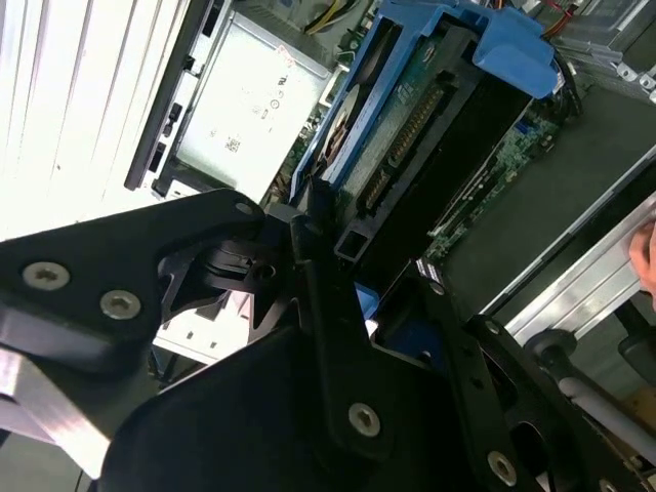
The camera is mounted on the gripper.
the disk located at [411, 113] depth from viewpoint (cm) = 10.4
the spot at [179, 245] depth value (cm) = 8.7
depth diff the spot at [595, 91] - the spot at [366, 393] (cm) = 35.0
closest to lens, the spot at [38, 37] or the spot at [595, 367] = spot at [38, 37]
camera depth of the spot at [231, 73] (cm) = 28.7
real distance the spot at [595, 367] to the disk located at [411, 113] (cm) = 227.9
the spot at [520, 249] depth estimate (cm) = 38.7
